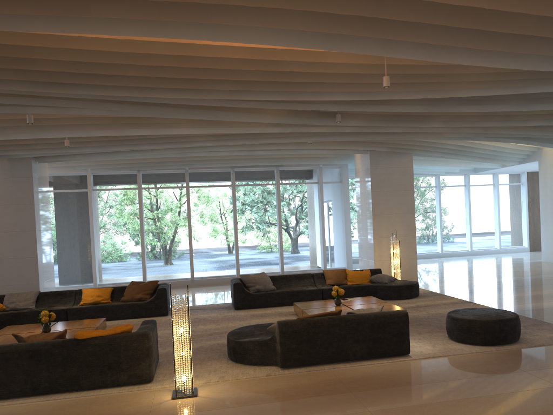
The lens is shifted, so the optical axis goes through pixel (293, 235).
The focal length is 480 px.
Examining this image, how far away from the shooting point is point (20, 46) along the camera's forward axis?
534 centimetres

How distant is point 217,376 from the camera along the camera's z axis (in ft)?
18.3

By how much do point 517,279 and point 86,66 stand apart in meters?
11.2

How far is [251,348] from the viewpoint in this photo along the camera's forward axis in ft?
19.4

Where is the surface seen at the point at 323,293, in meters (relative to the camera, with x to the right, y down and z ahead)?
(0.66, 1.25, 10.26)

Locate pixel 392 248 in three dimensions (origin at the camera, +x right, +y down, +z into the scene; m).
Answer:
(2.47, 0.33, 11.87)

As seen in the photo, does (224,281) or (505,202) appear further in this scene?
(505,202)

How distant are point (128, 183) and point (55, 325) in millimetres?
6882

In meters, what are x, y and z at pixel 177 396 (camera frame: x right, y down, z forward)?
(-1.20, 1.67, 4.96)

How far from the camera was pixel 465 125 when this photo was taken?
370 inches

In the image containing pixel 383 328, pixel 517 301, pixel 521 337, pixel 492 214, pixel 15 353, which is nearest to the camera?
pixel 15 353

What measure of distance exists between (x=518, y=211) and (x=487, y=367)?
57.8ft

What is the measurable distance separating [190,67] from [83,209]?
9.44 meters

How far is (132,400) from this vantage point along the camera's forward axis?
4972mm

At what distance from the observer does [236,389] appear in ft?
16.9

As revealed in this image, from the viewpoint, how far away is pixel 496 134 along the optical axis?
429 inches

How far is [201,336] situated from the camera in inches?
303

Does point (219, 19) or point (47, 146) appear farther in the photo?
point (47, 146)

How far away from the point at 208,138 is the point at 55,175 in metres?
6.29

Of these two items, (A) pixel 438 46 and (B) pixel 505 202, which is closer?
(A) pixel 438 46

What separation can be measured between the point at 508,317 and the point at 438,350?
1.09m

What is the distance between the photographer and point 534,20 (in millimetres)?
5198

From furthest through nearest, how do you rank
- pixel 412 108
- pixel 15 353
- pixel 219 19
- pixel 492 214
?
pixel 492 214, pixel 412 108, pixel 15 353, pixel 219 19
